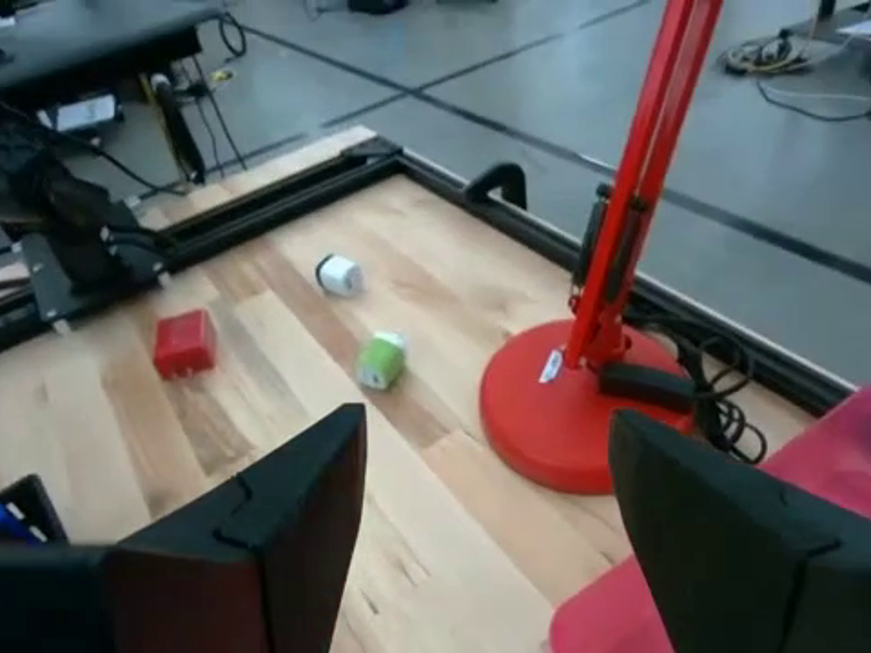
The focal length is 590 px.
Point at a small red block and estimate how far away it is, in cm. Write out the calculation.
Position in the image: (185, 332)
Opposite edges: (155, 350), (215, 337)
Size in pixels = √((215 − 155)² + (350 − 337)²) = 61 px
Actual size ≈ 5.1 cm
Depth = focal length × actual size ÷ size in pixels = 590 × 5.1 ÷ 61 = 49.3 cm
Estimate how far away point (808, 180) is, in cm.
231.0
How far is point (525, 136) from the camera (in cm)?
292.1
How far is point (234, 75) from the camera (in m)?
4.221
